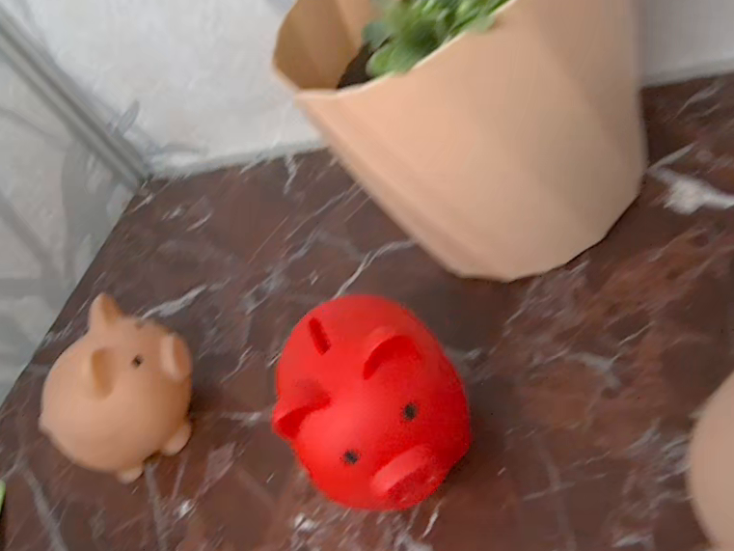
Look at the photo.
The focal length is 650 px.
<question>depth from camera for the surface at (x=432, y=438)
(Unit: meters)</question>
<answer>~0.333 m</answer>
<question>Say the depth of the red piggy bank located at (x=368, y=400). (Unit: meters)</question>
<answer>~0.325 m</answer>
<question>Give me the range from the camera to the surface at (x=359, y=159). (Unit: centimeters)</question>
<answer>~38.1 cm</answer>
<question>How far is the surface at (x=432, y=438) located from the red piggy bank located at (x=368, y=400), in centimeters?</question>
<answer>~3.8 cm</answer>
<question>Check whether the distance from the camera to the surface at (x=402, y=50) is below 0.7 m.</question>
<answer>Yep</answer>
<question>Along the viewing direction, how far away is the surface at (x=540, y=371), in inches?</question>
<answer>~15.7 in</answer>
